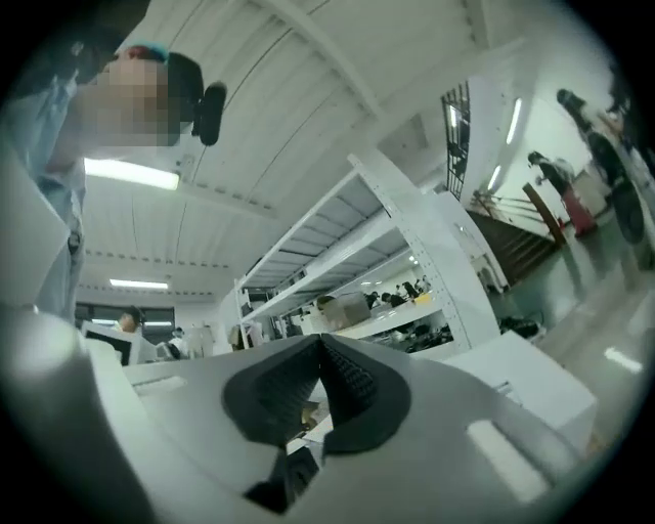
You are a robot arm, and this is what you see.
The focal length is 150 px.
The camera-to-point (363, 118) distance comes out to 1.39 meters.
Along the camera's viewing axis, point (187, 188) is 1.28 meters out.
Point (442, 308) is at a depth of 0.52 meters.
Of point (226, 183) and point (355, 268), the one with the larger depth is point (226, 183).
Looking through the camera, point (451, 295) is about 0.81 meters away.
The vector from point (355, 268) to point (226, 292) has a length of 4.28 meters.
